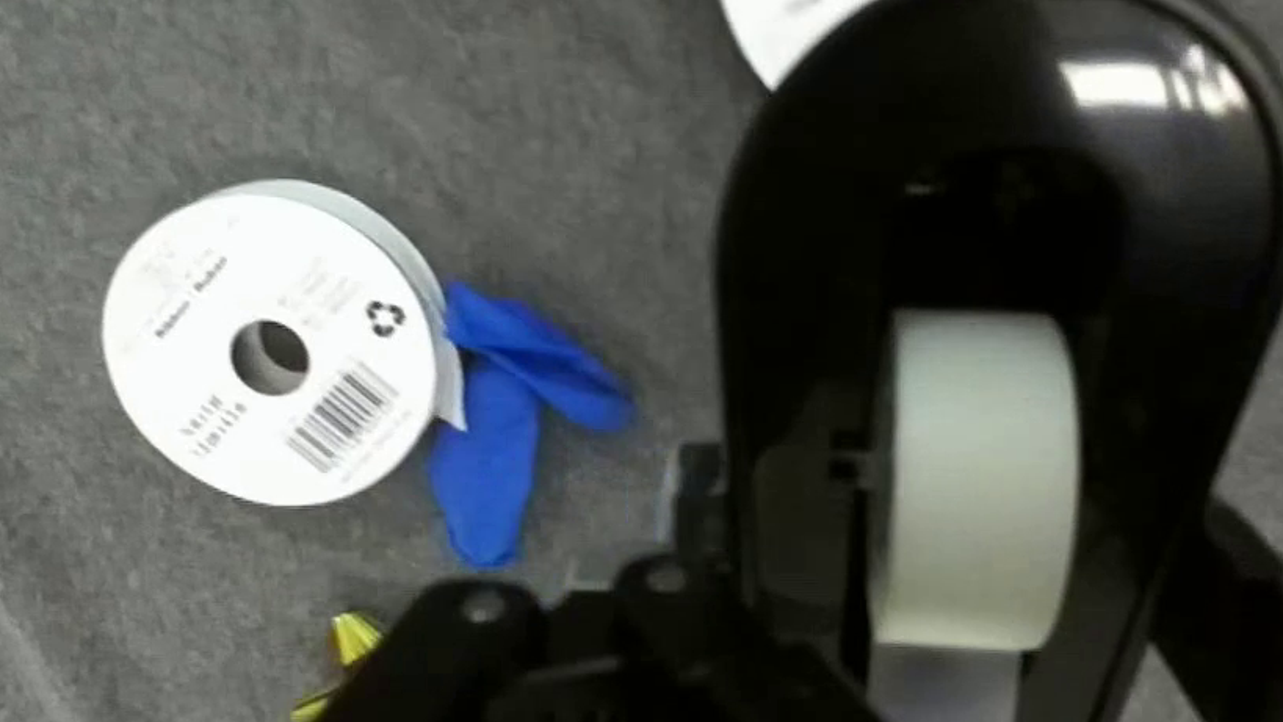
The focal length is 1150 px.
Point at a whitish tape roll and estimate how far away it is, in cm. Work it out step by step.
Position in the image: (271, 351)
Opposite edges: (140, 239), (402, 458)
Span in pixels = √((402 − 140)² + (458 − 239)²) = 341 px
Real span ≈ 8.2 cm
Depth = focal length × real span / span in pixels = 1150 × 8.2 / 341 = 27.7 cm
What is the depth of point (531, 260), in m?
0.298
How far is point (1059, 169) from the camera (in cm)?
12.3
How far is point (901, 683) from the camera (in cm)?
15.1
